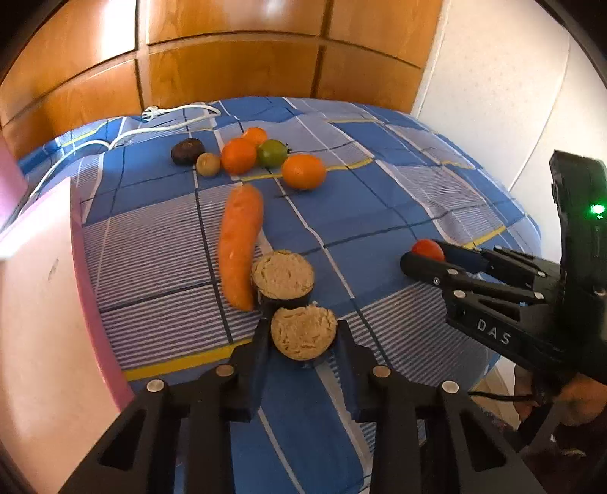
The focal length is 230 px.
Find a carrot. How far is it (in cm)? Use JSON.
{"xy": [243, 213], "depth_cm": 14.9}
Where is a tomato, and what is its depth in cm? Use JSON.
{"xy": [426, 247], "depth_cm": 15.7}
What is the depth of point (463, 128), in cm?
46.6
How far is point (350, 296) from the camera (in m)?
0.14
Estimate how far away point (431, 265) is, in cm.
13.8
